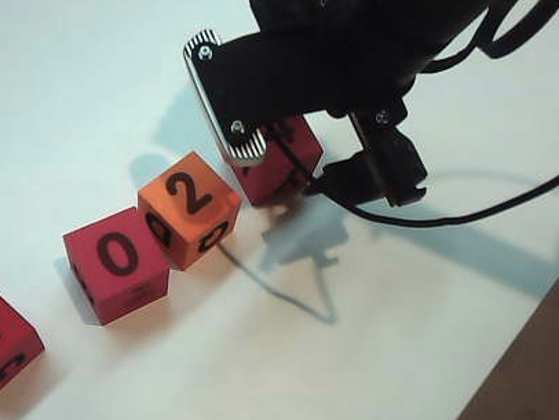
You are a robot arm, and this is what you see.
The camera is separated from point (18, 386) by 38.7 centimeters.
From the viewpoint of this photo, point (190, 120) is 50.7 centimeters away.
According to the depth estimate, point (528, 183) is 54.7 centimeters from the camera.
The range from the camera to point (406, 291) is 47.7 centimeters.
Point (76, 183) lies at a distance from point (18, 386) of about 15.3 centimeters.
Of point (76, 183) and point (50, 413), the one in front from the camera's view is point (50, 413).
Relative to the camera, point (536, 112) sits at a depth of 58.6 centimeters.
